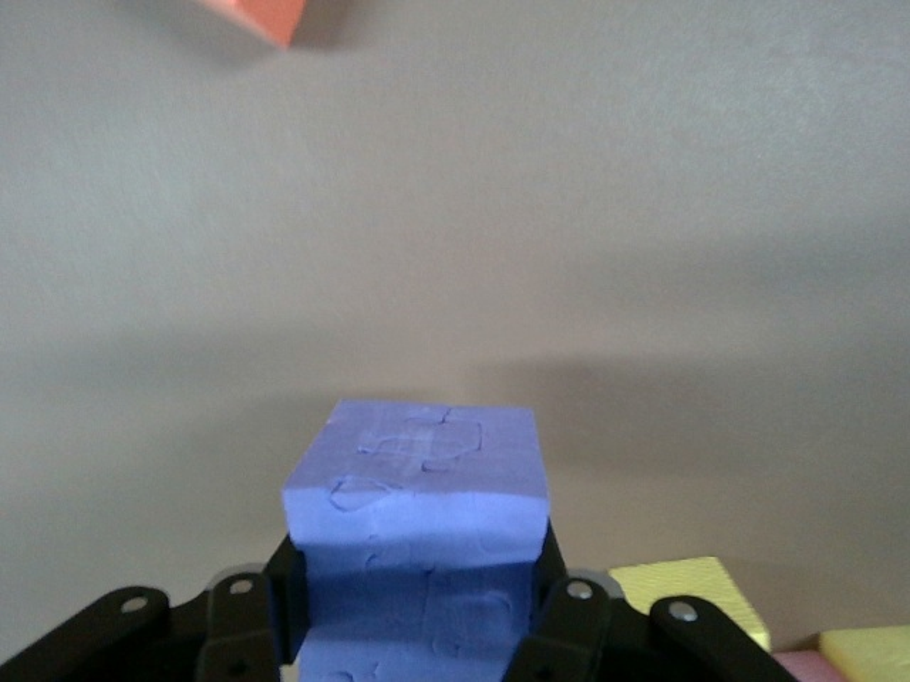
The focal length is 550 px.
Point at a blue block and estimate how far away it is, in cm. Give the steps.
Position in the image: (418, 507)
Opposite edges: (293, 541), (542, 541)
Size in pixels = 542 − 293 = 249 px
Real size ≈ 5.9 cm
Depth = focal length × real size / size in pixels = 550 × 5.9 / 249 = 13.0 cm
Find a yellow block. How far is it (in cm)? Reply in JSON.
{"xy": [703, 576], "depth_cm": 29.3}
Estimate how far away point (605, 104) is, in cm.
25.5
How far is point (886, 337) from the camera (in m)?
0.275
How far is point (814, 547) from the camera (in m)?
0.302
